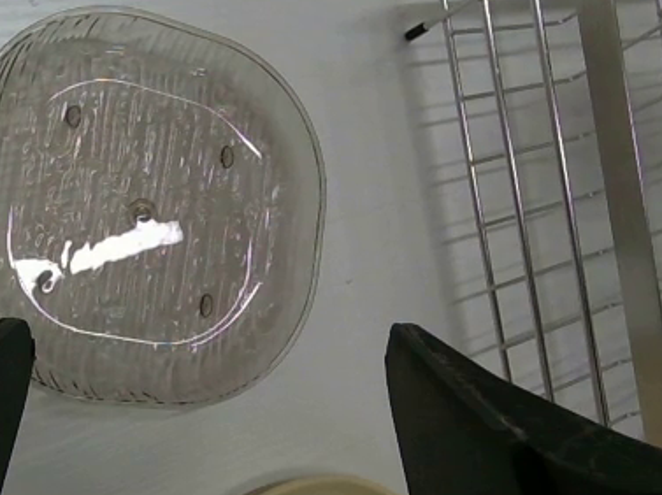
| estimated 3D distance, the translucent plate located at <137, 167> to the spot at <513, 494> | 21.3 centimeters |
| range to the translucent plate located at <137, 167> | 26.4 centimeters |
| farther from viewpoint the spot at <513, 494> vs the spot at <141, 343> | The spot at <141, 343> |
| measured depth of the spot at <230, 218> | 28.5 centimeters |
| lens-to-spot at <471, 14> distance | 37.8 centimeters |
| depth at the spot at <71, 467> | 24.4 centimeters |
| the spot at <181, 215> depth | 27.3 centimeters |
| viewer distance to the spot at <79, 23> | 24.5 centimeters |
